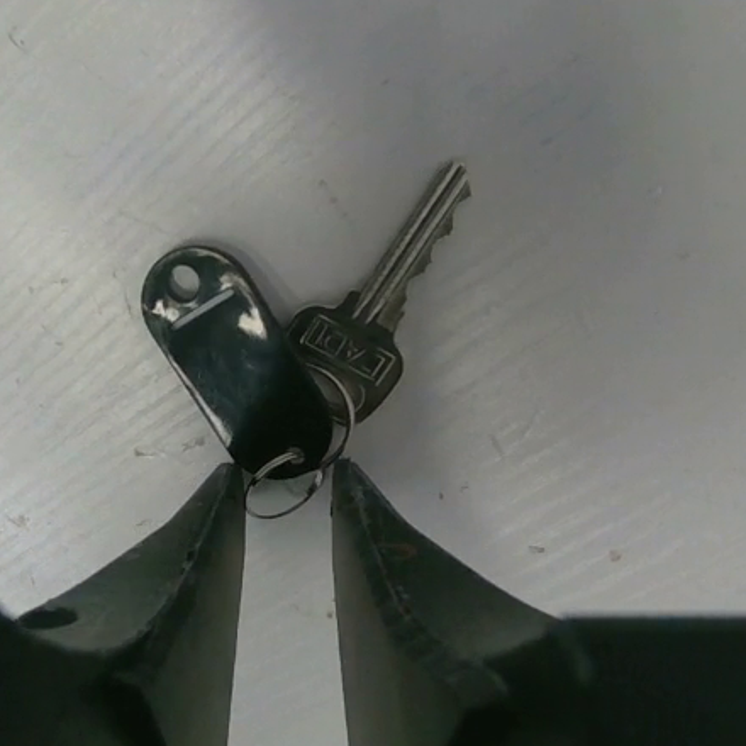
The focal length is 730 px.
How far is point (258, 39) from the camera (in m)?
0.121
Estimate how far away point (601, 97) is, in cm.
12.1
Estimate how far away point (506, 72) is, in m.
0.121
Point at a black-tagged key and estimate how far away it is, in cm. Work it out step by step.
Position in the image: (219, 334)
Opposite edges: (168, 253), (304, 472)
Span in pixels = √((304 − 168)² + (472 − 253)²) = 258 px
True span ≈ 4.9 cm
Distance from the camera = focal length × true span ÷ span in pixels = 730 × 4.9 ÷ 258 = 13.9 cm
